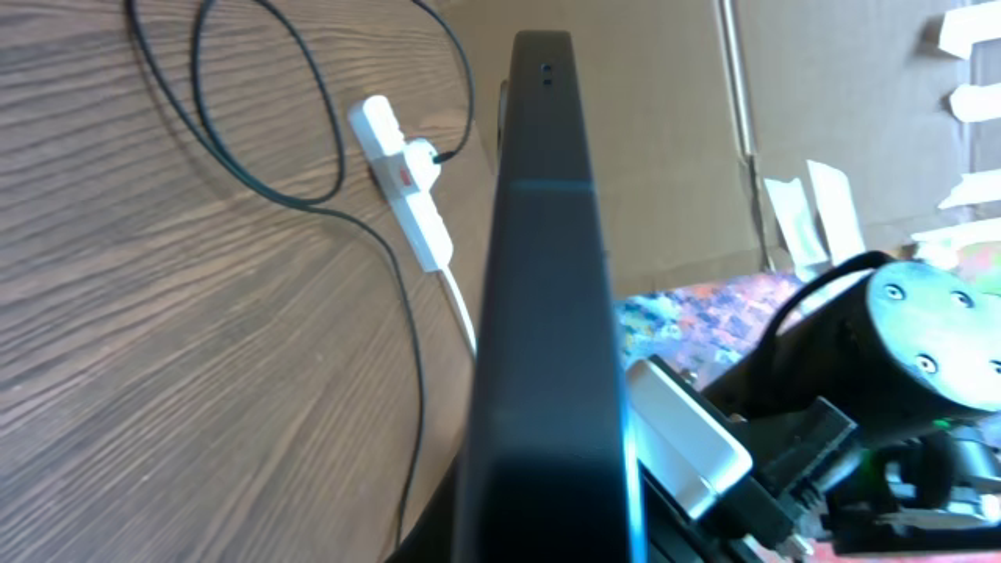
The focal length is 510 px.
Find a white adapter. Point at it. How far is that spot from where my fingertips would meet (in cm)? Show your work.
Where the fingertips would meet: pixel (497, 462), depth ~ 9.5 cm
White adapter: pixel (401, 161), depth ~ 53.5 cm
Forward = object depth - fingertip depth = 53.5 - 9.5 = 44.0 cm
Right of the fingertips ~ -10.5 cm
Down from the fingertips ~ -16.1 cm
Distance = sqrt(forward**2 + right**2 + down**2) = sqrt(44.0**2 + (-10.5)**2 + (-16.1)**2) = 48.0 cm
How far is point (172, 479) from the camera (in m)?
0.283
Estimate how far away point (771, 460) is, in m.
0.137
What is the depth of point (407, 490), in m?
0.494
